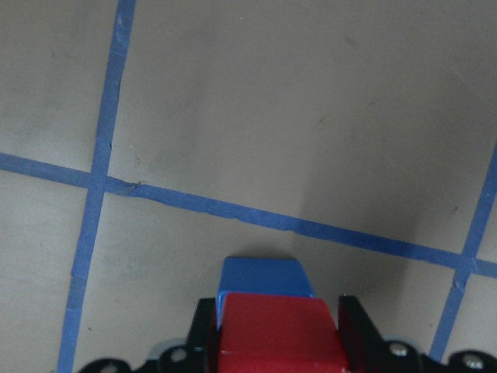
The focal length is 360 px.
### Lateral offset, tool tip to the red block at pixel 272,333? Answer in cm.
0.3 centimetres left

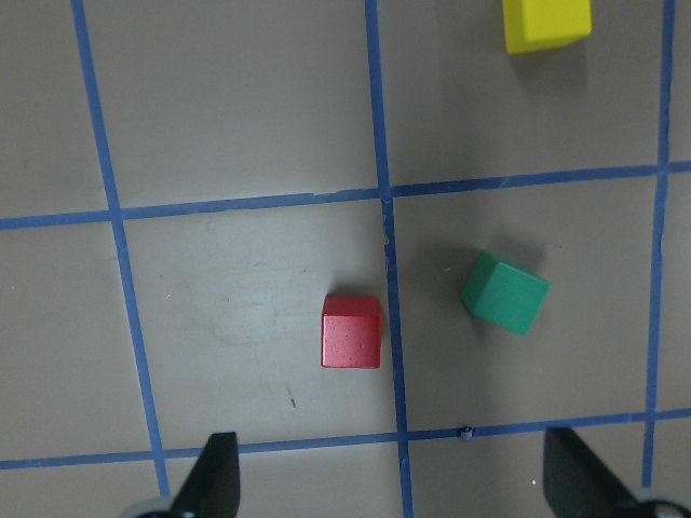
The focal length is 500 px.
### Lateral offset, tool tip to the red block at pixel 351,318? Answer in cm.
1.2 centimetres left

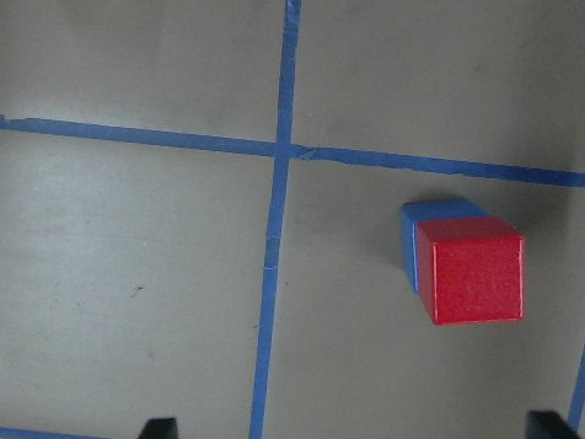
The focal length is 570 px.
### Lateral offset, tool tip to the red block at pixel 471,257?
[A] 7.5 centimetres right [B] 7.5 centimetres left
A

